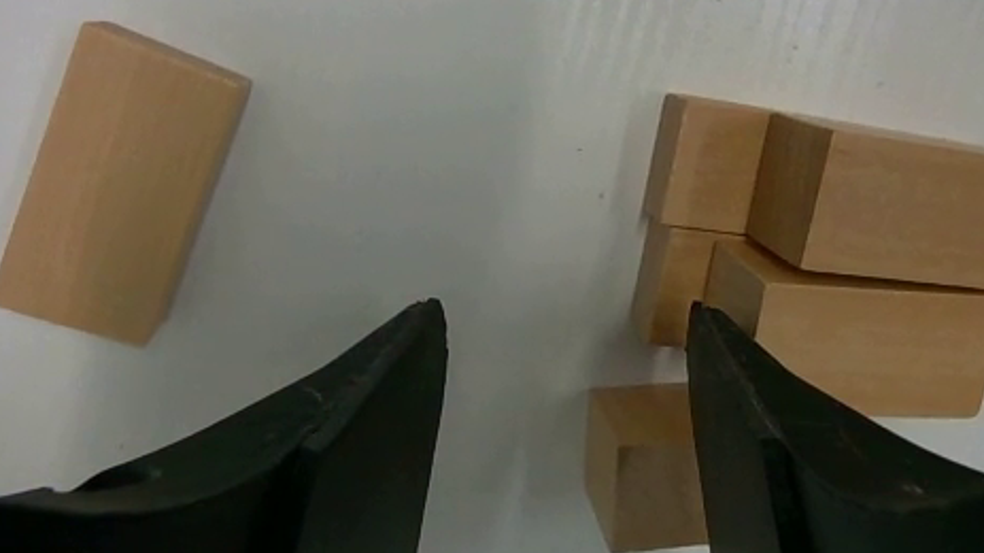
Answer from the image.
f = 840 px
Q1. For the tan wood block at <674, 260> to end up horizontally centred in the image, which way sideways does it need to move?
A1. left

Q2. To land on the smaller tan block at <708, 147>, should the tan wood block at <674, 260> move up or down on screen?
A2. up

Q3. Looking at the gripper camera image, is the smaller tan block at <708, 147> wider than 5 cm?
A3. no

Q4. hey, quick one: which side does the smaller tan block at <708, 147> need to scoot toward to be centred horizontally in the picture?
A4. left

